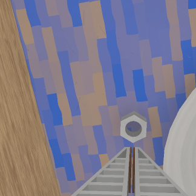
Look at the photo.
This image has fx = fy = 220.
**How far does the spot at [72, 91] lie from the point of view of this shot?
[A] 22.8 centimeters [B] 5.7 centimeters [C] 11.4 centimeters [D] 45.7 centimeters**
[A] 22.8 centimeters

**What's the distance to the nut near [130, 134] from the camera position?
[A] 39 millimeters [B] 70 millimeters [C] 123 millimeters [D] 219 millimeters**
[D] 219 millimeters

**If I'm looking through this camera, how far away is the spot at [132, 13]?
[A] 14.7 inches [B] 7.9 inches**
[B] 7.9 inches

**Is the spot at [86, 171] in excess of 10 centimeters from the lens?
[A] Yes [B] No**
[A] Yes

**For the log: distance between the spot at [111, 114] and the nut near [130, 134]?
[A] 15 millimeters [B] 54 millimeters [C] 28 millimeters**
[C] 28 millimeters

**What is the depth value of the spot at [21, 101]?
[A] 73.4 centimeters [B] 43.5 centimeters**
[A] 73.4 centimeters

